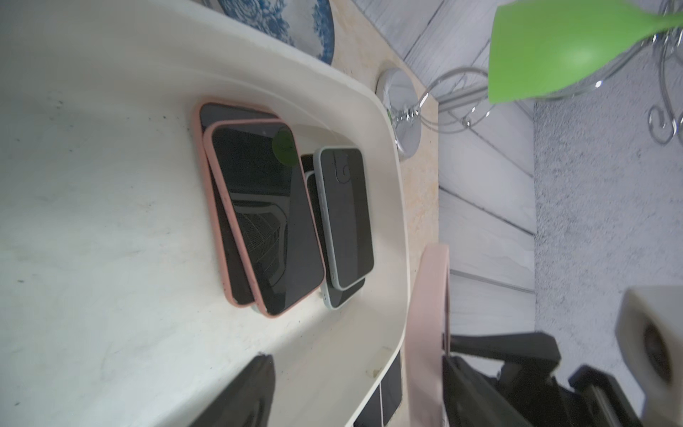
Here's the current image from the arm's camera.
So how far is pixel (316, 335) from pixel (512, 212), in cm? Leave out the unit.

55.0

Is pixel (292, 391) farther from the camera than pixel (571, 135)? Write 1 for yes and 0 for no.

0

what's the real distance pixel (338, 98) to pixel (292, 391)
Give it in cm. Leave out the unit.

26.3

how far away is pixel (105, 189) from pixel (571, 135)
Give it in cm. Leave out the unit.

75.0

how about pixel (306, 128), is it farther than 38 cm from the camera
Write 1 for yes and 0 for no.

0

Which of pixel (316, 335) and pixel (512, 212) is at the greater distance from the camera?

pixel (512, 212)

